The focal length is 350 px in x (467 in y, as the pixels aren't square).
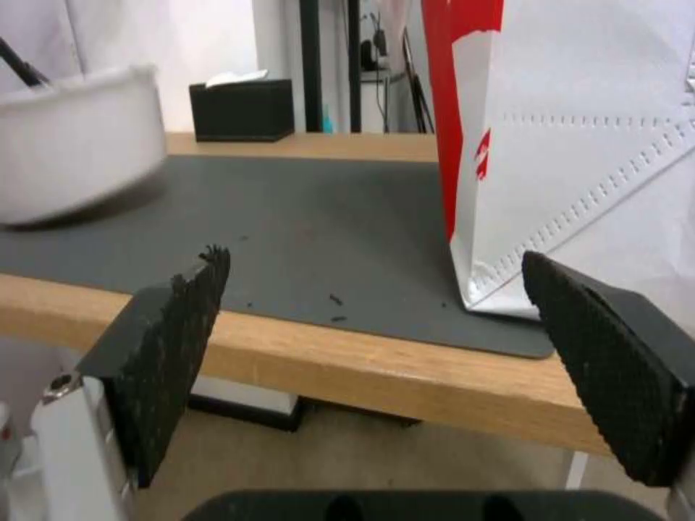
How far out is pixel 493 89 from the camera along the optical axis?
206 mm

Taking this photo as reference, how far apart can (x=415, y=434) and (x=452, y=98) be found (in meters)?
1.142

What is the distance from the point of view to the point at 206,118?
801 millimetres

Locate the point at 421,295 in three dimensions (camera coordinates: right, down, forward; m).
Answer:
(0.055, 0.018, 0.271)

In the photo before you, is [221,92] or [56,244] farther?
[221,92]

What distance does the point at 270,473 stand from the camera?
114.7 cm

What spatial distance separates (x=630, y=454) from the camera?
81mm

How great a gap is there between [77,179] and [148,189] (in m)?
0.150

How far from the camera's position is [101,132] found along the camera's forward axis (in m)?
0.373

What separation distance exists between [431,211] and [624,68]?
0.235 metres

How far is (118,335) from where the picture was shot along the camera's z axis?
86 mm

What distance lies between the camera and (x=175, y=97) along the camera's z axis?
94.2 cm

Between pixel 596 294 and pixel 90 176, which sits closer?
pixel 596 294

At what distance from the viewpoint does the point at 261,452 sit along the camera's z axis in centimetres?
120.4

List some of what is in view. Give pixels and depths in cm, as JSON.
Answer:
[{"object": "bowl", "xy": [72, 174], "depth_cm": 36.8}, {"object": "bag", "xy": [578, 145], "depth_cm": 19.9}]

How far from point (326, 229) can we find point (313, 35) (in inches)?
28.13

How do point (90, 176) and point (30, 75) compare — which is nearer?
point (90, 176)

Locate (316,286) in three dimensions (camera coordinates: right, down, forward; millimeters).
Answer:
(-27, 13, 289)
